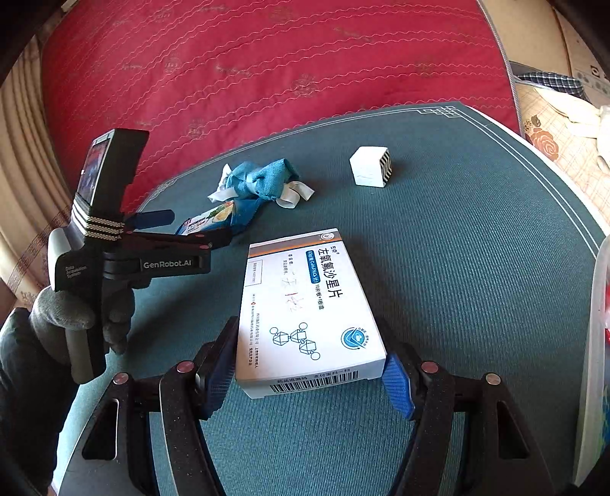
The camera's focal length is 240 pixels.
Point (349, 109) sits 18.6 in from the camera.
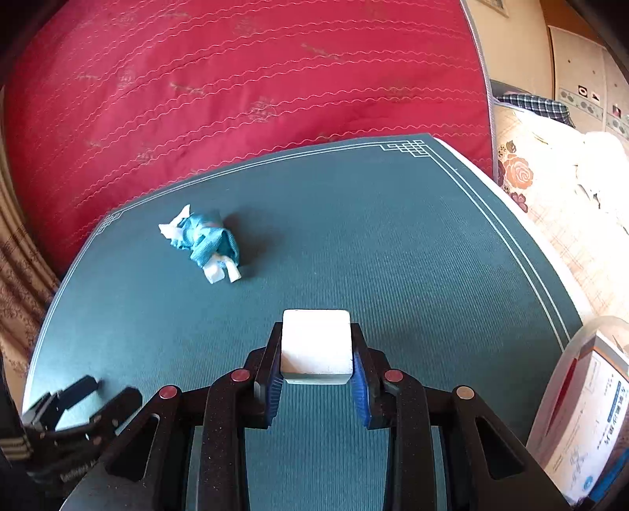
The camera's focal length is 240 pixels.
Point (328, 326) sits 3.9 in from the camera.
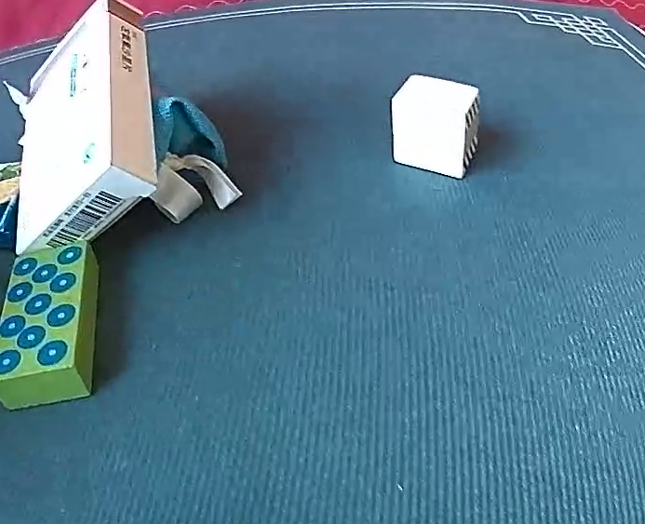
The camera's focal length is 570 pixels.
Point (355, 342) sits 6.7 in from the camera.
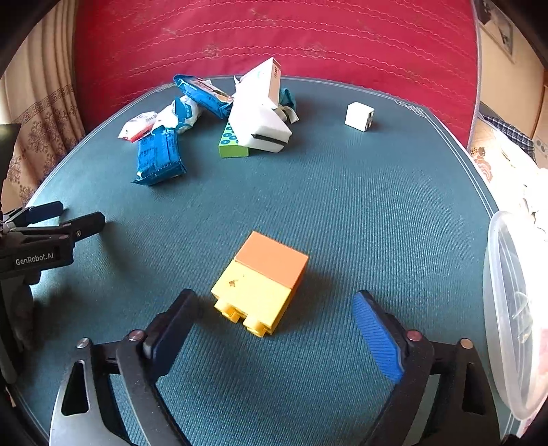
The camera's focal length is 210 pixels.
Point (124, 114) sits 13.2 in from the camera.
